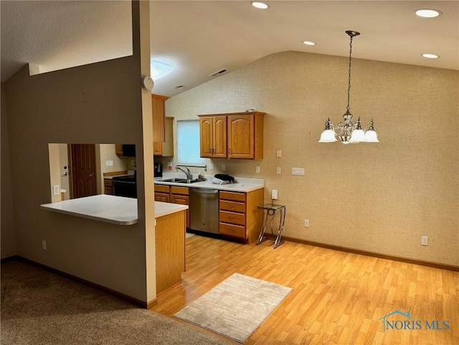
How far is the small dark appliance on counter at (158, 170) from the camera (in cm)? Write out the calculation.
Endpoints: (158, 162), (157, 177)
Physical size ≈ 29.6 cm
Apparent size = √((158 − 157)² + (177 − 162)²) = 15 px
Focal length ≈ 310 px
Depth = focal length × physical size ÷ apparent size = 310 × 29.6 ÷ 15 = 611.7 cm
